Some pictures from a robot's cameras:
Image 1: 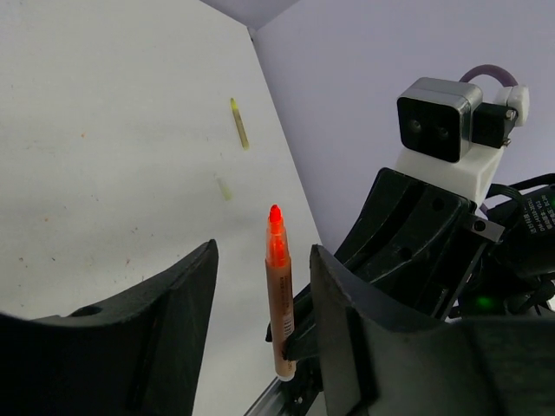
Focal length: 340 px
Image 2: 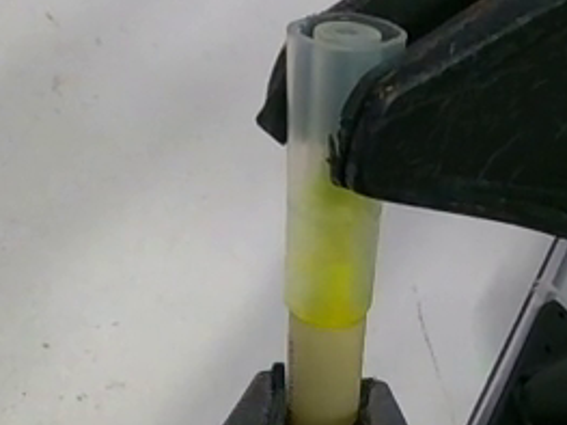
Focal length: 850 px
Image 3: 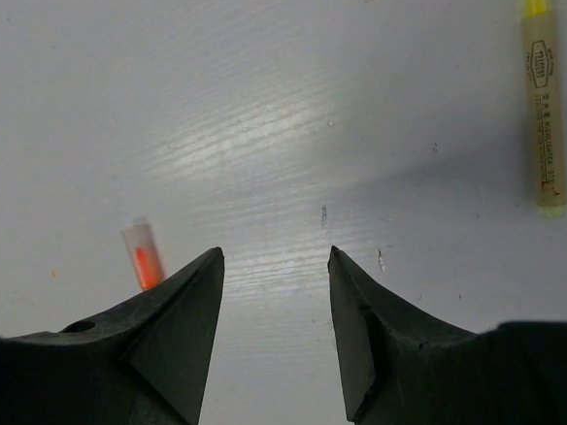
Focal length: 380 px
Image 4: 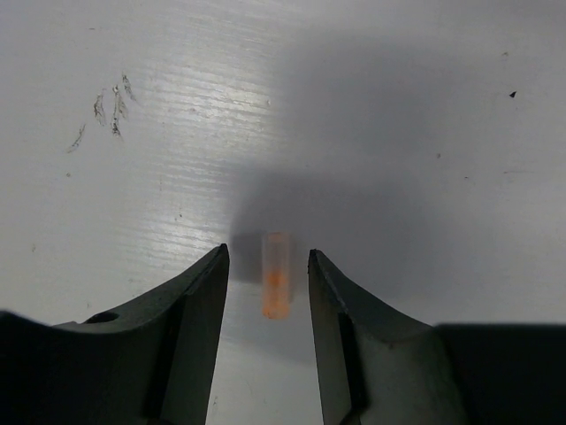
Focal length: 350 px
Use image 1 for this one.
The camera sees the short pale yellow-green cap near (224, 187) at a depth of 0.56 meters.
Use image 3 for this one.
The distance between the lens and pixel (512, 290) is 0.18 meters.
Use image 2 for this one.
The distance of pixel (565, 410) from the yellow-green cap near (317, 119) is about 0.50 meters.
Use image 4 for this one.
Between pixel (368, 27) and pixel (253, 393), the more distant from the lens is pixel (253, 393).
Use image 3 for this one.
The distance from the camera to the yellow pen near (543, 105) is 0.15 meters.
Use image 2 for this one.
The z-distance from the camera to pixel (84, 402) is 0.43 meters.
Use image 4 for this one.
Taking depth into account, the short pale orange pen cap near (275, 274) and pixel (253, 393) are 0.07 meters apart.
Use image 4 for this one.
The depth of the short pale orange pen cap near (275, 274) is 0.16 meters.
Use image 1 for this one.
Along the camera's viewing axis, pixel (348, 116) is 0.80 meters out.
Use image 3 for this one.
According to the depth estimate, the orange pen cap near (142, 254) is 0.24 meters from the camera.
